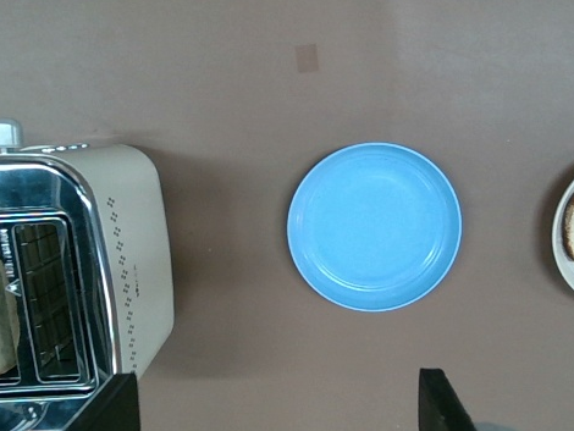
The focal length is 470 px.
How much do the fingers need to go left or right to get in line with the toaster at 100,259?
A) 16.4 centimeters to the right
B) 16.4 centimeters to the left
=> B
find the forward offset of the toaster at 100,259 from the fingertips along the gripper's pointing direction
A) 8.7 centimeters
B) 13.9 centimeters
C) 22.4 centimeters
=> C
